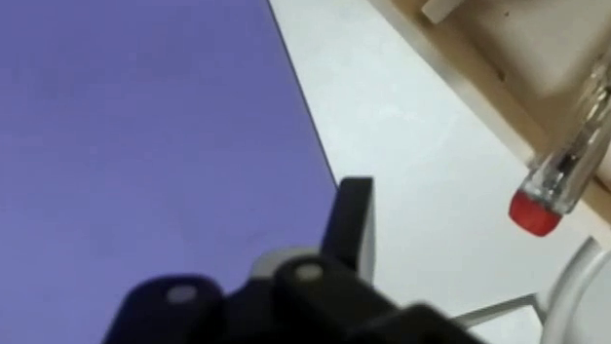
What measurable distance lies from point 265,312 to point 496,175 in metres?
0.144

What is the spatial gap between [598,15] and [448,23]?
1.80 inches

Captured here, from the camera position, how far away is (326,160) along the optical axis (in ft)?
0.842

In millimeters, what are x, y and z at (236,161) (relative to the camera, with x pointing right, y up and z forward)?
(-24, 4, 267)

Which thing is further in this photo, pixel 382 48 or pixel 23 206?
pixel 23 206

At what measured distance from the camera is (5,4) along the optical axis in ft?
0.867

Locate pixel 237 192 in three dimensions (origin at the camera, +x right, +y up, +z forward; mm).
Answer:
(-24, -7, 272)

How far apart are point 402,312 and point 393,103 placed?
5.85 inches

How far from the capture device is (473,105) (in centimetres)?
20.3

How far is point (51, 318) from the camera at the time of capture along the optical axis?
320 mm

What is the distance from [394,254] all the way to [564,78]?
0.092m

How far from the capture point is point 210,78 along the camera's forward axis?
0.838 ft

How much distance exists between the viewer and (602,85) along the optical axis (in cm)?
18.9

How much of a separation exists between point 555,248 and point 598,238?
0.034 metres

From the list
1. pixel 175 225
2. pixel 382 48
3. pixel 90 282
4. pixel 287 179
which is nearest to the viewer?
pixel 382 48

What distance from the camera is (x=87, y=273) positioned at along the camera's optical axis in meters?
0.306

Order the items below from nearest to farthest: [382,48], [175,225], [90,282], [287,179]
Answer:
[382,48]
[287,179]
[175,225]
[90,282]

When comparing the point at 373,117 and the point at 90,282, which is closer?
the point at 373,117

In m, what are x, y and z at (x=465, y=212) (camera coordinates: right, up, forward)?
(0.056, -0.015, 0.249)

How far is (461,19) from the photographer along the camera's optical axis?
0.707 ft

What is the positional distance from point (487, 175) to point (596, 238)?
4.4 cm

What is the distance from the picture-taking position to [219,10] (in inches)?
9.58

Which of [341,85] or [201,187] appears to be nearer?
[341,85]
